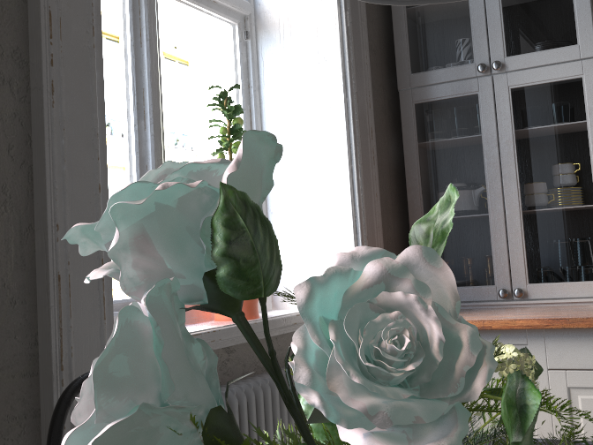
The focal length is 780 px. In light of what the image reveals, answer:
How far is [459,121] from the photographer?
3.19 metres

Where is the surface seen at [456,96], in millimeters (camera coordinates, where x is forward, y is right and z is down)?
(3191, 658, -517)

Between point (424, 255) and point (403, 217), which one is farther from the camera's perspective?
point (403, 217)

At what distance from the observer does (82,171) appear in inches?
64.2

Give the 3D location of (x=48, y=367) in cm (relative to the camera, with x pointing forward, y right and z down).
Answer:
(152, -48, 28)

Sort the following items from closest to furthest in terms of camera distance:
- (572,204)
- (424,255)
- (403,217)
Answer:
1. (424,255)
2. (572,204)
3. (403,217)

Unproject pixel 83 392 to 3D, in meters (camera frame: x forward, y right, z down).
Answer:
(0.30, -0.08, 0.06)

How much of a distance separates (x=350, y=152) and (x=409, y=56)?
0.62m

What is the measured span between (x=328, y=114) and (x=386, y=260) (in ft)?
9.03

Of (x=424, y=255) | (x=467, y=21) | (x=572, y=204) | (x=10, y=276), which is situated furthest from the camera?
(x=467, y=21)

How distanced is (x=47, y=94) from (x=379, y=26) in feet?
6.81

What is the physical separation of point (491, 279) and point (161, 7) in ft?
21.3

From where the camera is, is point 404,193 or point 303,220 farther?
point 404,193

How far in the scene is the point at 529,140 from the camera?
3.06m

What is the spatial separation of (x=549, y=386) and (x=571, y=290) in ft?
1.74

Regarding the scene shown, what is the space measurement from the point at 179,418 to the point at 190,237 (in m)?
0.07

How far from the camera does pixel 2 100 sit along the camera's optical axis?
58.7 inches

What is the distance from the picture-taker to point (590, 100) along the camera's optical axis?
294 cm

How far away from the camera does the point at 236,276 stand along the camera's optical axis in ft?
1.02

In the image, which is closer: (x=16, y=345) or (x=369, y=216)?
(x=16, y=345)

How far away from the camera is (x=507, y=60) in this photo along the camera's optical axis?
3.09m

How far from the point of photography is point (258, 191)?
0.35 m

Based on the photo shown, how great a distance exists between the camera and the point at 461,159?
10.5 feet
